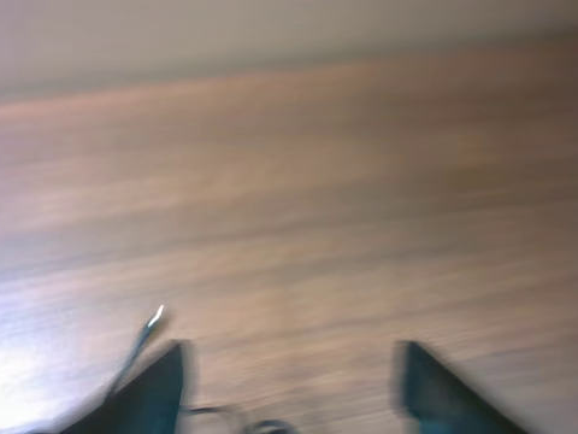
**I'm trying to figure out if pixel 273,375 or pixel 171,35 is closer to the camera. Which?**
pixel 273,375

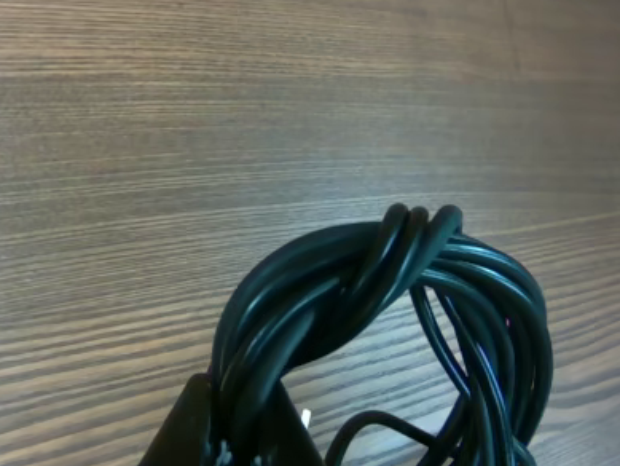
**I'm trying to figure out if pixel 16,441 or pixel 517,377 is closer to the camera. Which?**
pixel 517,377

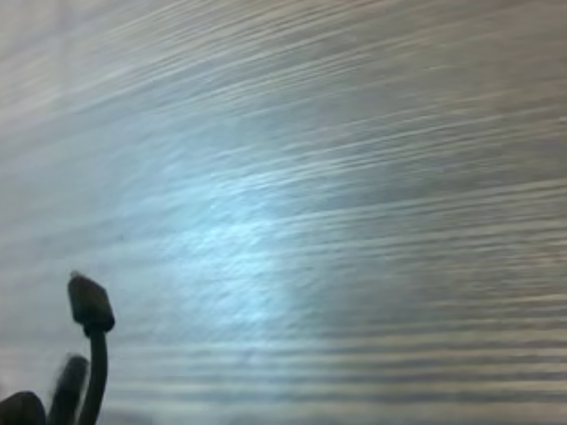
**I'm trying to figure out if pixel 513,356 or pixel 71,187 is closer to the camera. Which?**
pixel 513,356

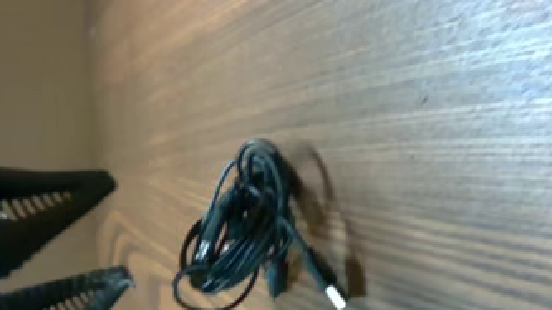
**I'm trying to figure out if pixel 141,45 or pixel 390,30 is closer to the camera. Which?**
pixel 390,30

